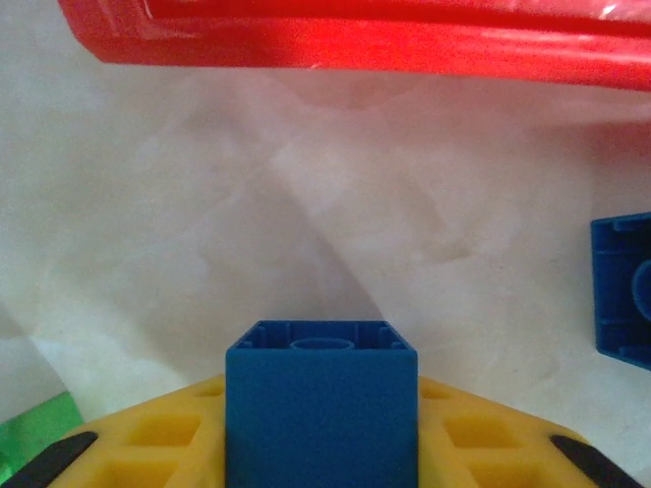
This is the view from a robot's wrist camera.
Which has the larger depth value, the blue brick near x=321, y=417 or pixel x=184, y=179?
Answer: Pixel x=184, y=179.
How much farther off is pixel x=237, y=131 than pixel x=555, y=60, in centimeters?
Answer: 3.2 centimeters.
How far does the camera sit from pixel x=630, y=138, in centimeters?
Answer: 9.5 centimeters.
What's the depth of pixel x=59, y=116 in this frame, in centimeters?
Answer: 10.1 centimeters.
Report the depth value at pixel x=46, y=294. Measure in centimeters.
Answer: 10.0 centimeters.
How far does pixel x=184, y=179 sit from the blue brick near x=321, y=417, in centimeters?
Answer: 6.6 centimeters.
